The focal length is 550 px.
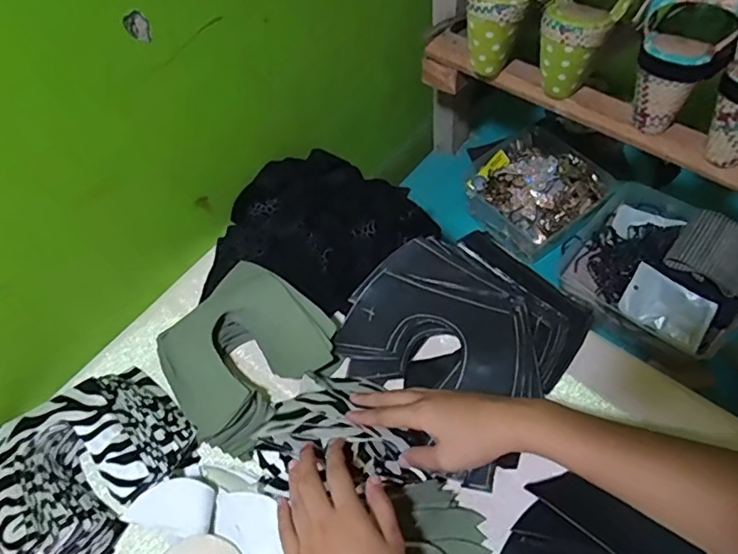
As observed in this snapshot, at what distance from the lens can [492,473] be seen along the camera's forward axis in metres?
0.50

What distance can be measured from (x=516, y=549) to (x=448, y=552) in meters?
0.06

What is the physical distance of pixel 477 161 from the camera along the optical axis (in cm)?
87.0

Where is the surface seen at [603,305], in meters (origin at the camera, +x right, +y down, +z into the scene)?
(0.280, 0.034, 0.655)

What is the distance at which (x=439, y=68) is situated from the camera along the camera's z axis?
66.4 cm

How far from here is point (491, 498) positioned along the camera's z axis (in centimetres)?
49.3

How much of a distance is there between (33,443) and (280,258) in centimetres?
29.8

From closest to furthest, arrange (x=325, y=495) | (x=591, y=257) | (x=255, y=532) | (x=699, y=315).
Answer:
(x=325, y=495)
(x=255, y=532)
(x=699, y=315)
(x=591, y=257)

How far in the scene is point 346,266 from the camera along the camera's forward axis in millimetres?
594

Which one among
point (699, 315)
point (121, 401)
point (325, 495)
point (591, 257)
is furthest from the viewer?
point (591, 257)

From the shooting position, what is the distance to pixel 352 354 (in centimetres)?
56.0

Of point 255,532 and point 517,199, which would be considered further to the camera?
point 517,199

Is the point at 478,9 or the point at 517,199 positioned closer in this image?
the point at 478,9

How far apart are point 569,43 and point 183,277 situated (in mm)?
478

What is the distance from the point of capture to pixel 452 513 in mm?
474

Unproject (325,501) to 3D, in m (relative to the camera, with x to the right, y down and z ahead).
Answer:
(-0.032, 0.165, 0.403)

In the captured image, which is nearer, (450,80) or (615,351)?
(615,351)

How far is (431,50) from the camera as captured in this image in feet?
2.14

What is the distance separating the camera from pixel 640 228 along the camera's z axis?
72.7cm

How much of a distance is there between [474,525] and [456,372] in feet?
0.45

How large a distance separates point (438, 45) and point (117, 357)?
0.51m

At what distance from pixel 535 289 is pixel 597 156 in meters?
0.40

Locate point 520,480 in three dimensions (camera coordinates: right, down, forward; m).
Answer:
(0.137, 0.183, 0.494)
